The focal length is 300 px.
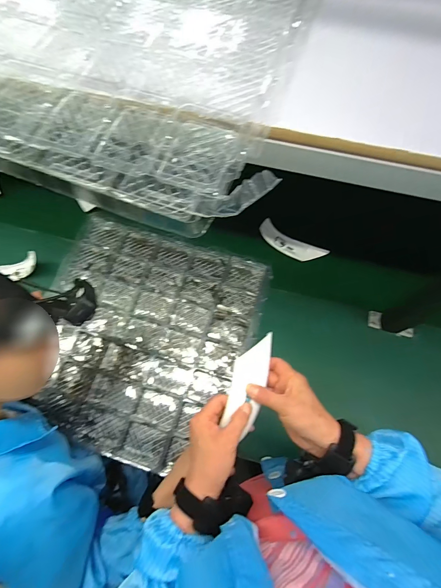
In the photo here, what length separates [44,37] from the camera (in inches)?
14.86

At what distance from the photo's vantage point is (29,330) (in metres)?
0.41

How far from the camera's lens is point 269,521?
336 mm

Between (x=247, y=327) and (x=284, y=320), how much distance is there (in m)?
0.53

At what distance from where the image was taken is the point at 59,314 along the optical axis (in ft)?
1.47

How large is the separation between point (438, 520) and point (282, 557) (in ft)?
0.61

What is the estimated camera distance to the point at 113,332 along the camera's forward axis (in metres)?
0.71

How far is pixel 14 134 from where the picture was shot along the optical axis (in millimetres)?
314

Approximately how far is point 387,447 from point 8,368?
1.605 ft

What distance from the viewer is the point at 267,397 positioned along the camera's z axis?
1.261ft

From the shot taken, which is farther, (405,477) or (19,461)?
(19,461)

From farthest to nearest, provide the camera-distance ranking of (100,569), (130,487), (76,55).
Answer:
1. (130,487)
2. (100,569)
3. (76,55)

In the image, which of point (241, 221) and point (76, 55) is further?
point (241, 221)

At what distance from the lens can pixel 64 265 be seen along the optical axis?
0.76 meters

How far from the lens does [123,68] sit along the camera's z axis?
0.36 m

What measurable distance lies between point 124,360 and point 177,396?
0.486 ft

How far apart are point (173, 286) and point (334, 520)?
0.57 meters

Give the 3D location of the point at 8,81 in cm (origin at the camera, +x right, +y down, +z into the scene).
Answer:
(-24.0, -24.0, 34.3)

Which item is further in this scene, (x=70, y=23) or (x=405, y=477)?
(x=70, y=23)

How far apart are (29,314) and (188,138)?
307 mm

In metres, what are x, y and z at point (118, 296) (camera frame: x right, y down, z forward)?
(-0.250, 0.006, 0.742)

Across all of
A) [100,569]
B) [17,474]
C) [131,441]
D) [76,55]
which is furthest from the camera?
[131,441]

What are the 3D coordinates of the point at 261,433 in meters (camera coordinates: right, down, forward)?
(0.090, 0.306, 0.664)
